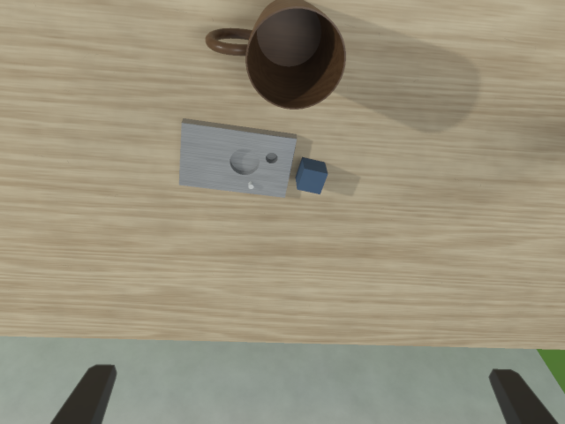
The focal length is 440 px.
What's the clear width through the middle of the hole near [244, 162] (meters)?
around 0.036 meters

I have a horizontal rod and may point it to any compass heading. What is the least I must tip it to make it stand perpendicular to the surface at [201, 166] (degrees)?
around 90 degrees

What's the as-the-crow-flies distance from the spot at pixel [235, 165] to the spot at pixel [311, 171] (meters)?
around 0.098 meters

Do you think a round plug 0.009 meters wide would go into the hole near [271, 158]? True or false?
true

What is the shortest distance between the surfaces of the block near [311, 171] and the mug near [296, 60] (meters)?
around 0.111 meters

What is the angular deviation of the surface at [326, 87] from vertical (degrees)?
around 3 degrees

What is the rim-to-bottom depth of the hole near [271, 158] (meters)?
around 0.011 meters

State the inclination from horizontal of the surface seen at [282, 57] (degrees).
around 0 degrees

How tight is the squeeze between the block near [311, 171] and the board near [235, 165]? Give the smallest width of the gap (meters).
around 0.010 meters

